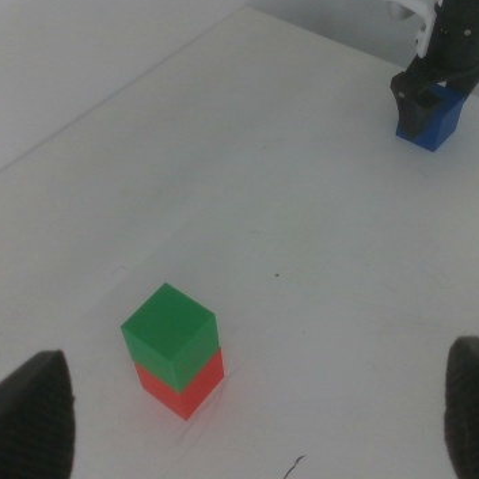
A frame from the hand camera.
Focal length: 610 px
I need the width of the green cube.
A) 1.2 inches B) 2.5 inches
B) 2.5 inches
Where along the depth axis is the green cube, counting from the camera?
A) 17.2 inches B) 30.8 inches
A) 17.2 inches
